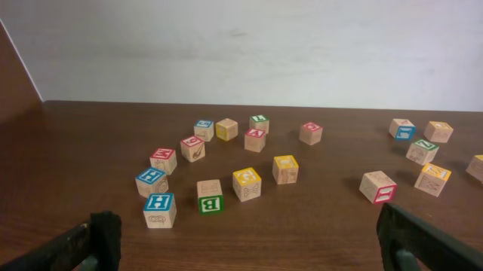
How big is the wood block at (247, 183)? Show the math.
Real size: about 4.2 cm
Edge pixels: (243, 169), (252, 198)
Size in the image = sqrt((252 - 243)^2 + (198 - 169)^2) = 30 px
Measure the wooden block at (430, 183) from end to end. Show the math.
Real size: about 4.0 cm
Edge pixels: (426, 192), (438, 167)
Size in the image = sqrt((438 - 426)^2 + (192 - 167)^2) = 28 px
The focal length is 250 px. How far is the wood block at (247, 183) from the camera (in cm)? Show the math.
Depth = focal length * real size / size in the image = 250 * 4.2 / 30 = 35.0 cm
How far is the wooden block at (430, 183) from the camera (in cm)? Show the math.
Depth = focal length * real size / size in the image = 250 * 4.0 / 28 = 35.7 cm
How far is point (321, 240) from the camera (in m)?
0.282
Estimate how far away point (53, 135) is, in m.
0.489
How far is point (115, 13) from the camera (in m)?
0.536
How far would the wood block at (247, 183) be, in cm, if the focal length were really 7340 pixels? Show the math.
Depth = focal length * real size / size in the image = 7340 * 4.2 / 30 = 1027.6 cm
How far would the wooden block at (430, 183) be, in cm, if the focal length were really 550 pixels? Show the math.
Depth = focal length * real size / size in the image = 550 * 4.0 / 28 = 78.6 cm
